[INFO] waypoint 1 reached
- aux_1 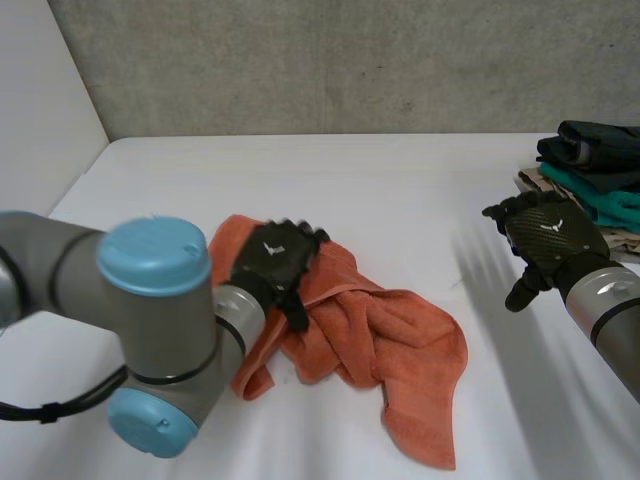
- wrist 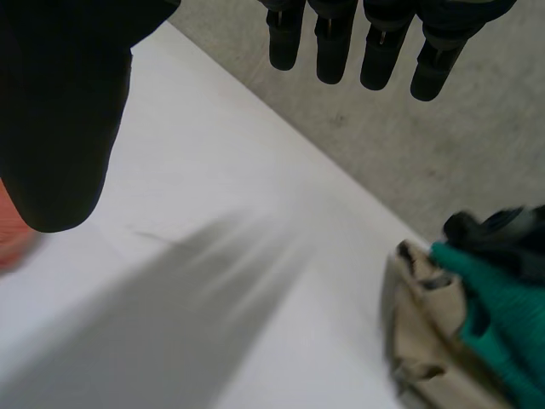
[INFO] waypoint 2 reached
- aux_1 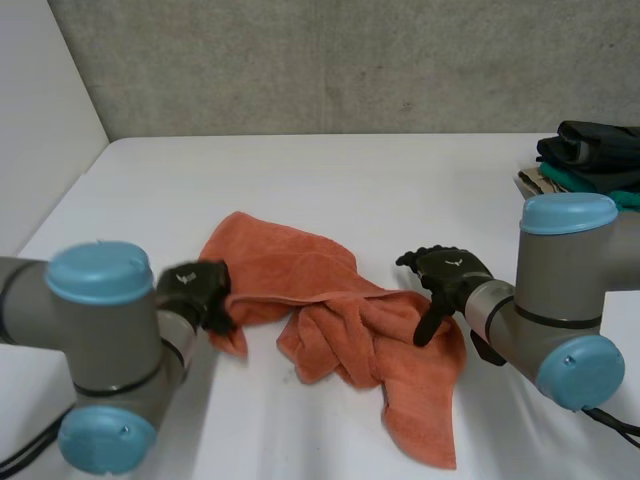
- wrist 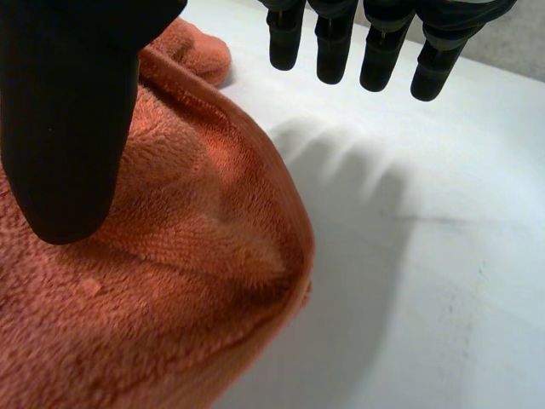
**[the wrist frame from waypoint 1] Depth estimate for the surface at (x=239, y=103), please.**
61.4 cm

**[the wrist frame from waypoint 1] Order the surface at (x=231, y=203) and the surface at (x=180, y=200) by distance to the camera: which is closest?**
the surface at (x=180, y=200)

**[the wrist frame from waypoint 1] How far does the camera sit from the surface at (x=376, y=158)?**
66.7 cm

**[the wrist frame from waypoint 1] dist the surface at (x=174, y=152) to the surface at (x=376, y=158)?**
44.4 cm

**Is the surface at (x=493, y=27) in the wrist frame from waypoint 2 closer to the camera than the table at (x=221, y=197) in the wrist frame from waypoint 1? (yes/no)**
no

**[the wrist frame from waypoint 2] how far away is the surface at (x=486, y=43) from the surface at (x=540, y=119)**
25.8 cm

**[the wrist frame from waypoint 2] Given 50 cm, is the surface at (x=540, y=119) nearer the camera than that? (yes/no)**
yes

